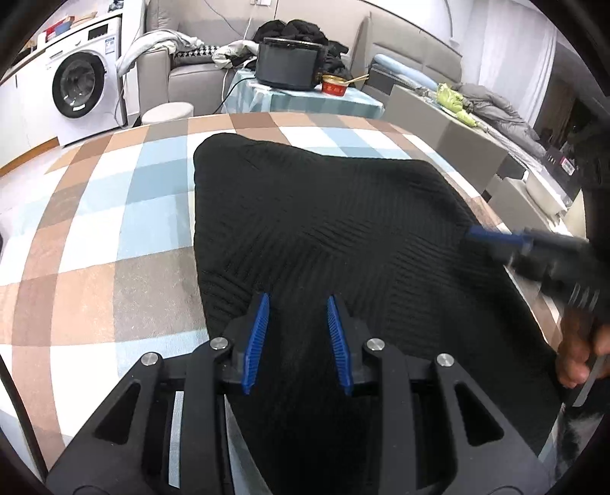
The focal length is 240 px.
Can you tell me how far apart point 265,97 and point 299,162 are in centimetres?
72.9

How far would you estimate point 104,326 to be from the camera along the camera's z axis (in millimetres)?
107

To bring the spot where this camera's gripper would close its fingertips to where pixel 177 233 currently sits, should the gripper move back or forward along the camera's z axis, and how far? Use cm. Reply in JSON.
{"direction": "forward", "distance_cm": 3.6}

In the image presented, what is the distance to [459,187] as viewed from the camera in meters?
0.318

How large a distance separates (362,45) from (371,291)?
8.820ft

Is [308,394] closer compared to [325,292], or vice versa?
[308,394]

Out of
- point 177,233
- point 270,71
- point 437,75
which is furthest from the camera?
point 437,75

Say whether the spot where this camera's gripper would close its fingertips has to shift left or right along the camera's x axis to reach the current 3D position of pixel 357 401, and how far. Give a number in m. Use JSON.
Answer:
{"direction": "right", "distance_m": 0.029}

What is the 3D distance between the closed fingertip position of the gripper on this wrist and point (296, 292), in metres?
0.006

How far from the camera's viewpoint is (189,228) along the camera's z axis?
0.172 metres

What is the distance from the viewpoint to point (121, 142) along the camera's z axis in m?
0.249

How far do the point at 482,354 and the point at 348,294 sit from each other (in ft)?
0.373

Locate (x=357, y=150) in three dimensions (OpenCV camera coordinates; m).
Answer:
(0.088, -0.131, 0.319)

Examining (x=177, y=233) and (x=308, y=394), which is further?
(x=177, y=233)

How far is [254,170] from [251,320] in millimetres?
123

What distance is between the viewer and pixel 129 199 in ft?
0.592

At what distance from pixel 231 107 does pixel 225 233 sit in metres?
1.212

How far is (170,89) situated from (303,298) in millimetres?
1477

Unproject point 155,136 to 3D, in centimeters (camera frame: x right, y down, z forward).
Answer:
(-20.0, -14.6, 26.7)

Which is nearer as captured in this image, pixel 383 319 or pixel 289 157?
pixel 383 319

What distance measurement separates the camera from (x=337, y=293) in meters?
0.133

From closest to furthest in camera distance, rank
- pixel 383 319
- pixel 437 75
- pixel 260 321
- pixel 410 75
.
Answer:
pixel 260 321 < pixel 383 319 < pixel 410 75 < pixel 437 75

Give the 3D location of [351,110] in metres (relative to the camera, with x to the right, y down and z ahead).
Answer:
(0.237, -0.563, 0.893)

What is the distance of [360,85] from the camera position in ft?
6.581

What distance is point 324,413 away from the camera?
0.088 meters

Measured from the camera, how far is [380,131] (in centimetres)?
40.1

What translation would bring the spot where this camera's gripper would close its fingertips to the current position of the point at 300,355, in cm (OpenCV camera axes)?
(0.2, 2.2, -2.5)
